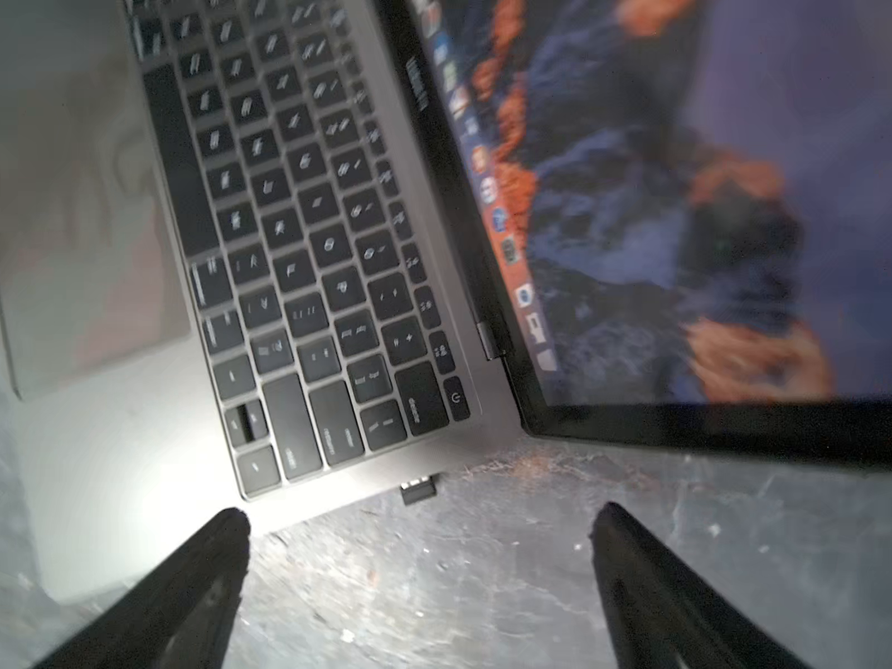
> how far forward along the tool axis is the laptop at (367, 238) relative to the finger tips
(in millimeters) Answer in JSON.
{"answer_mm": 106}
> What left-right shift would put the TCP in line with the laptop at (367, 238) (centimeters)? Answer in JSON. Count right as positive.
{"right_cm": -2.5}
